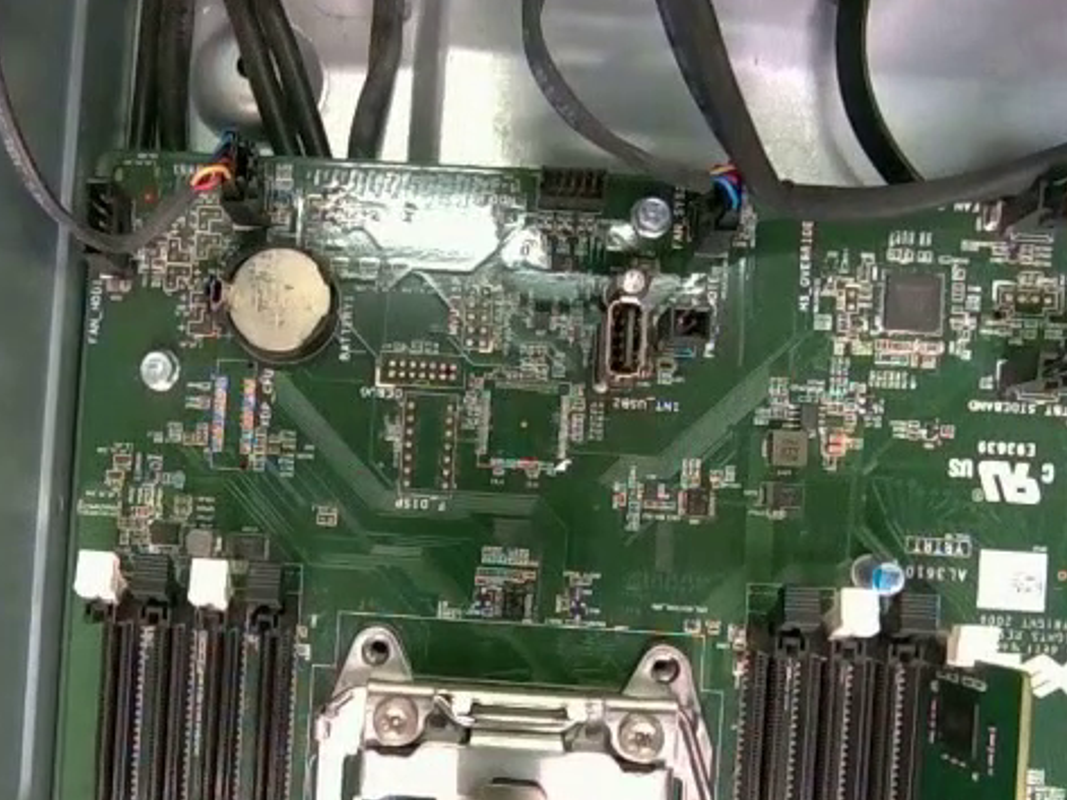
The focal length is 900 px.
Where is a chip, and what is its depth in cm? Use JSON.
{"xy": [914, 297], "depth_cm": 17.3}
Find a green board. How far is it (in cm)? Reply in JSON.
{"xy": [441, 477], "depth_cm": 17.5}
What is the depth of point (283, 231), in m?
0.177
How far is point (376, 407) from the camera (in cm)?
17.6
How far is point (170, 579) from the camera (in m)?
0.162
